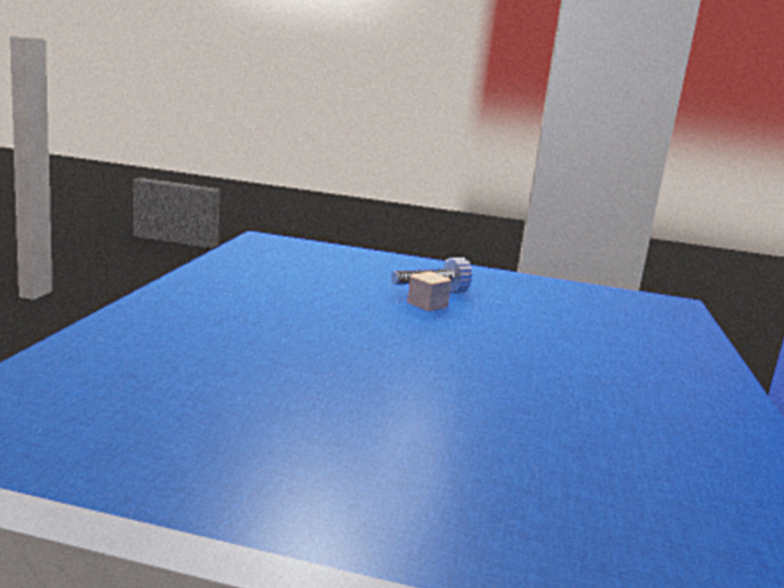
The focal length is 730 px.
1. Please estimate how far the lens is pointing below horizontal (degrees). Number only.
18
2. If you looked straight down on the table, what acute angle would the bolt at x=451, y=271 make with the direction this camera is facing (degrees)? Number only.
61
